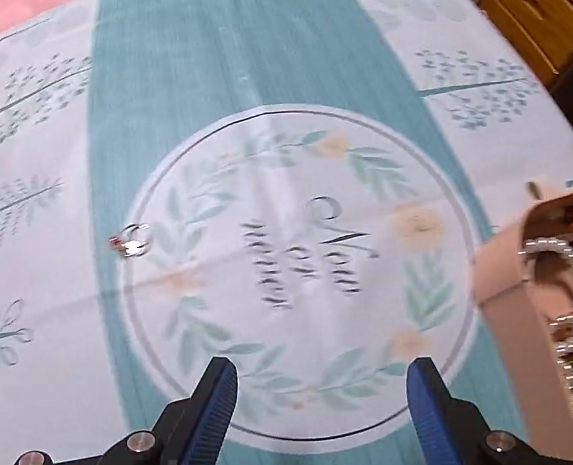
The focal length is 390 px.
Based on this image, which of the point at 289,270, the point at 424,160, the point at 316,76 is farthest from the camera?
the point at 316,76

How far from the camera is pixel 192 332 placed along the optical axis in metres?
0.19

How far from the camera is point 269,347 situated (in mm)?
191

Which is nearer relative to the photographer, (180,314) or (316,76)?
(180,314)

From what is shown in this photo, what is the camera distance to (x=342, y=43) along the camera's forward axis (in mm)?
282

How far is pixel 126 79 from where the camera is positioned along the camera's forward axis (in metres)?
0.26

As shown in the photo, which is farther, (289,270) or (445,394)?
(289,270)

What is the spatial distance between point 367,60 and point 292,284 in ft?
0.60

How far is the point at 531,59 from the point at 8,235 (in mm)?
1049

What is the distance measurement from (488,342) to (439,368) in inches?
1.36

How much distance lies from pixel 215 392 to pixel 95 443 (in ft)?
0.40

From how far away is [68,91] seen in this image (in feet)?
0.84

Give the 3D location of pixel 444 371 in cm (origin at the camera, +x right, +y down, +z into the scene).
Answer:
(8.3, 7.4, 18.8)

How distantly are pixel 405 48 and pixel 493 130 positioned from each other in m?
0.10

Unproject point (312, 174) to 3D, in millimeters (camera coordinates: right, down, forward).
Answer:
(15, -35, 232)

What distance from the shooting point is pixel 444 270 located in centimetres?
21.1

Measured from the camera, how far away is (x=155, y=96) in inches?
9.98

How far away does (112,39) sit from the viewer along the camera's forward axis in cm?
28.0

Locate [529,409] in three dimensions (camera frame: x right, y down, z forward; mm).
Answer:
(132, 96, 170)

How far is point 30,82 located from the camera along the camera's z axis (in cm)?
26.3

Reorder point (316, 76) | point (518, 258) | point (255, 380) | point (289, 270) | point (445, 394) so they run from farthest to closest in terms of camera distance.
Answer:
point (316, 76) > point (289, 270) > point (255, 380) > point (518, 258) > point (445, 394)

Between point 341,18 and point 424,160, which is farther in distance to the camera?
point 341,18

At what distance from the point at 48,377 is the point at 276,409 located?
128 mm
